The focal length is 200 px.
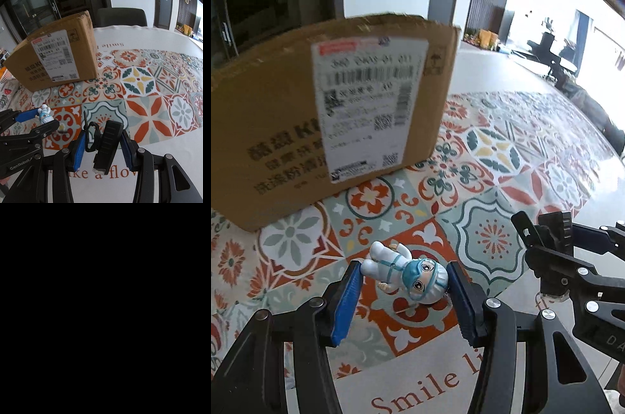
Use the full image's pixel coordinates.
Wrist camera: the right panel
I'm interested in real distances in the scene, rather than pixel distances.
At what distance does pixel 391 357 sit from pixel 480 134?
0.984 feet

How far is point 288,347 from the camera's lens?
0.379 ft

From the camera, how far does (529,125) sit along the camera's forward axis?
0.315 metres

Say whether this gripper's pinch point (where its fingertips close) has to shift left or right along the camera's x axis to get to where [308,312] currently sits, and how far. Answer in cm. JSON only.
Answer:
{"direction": "left", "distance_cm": 3.6}

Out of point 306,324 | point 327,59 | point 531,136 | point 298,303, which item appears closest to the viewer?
point 306,324

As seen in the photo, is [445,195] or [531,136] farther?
[531,136]

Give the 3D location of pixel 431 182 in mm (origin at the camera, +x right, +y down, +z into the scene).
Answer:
(15, -27, 215)

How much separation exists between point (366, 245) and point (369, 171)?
0.237ft

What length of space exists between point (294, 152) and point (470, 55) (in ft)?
2.143

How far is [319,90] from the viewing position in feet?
0.305

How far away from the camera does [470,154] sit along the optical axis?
0.246 meters

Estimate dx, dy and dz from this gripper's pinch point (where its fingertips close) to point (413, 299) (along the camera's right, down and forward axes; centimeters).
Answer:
(0.8, 1.0, -2.7)

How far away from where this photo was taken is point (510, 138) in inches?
10.96

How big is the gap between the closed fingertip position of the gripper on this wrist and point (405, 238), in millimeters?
55

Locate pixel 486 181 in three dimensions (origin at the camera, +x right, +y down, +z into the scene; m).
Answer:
(0.084, -0.032, 0.227)

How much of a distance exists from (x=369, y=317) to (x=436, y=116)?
0.188 meters

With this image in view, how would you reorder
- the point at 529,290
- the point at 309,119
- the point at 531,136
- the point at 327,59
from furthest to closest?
the point at 531,136 → the point at 529,290 → the point at 309,119 → the point at 327,59

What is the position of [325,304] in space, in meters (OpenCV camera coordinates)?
(-0.040, 0.042, 0.071)

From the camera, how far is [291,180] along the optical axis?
0.139 metres

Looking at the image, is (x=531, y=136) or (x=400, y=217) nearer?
(x=400, y=217)

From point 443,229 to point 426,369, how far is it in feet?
0.441

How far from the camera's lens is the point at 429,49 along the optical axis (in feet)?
0.336

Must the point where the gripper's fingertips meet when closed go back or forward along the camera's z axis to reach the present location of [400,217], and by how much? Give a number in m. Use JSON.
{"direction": "forward", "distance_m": 0.063}

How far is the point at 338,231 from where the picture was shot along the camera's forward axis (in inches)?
6.96

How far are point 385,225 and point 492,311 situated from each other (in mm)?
134

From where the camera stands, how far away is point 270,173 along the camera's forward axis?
120 mm

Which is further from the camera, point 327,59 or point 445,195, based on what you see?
point 445,195
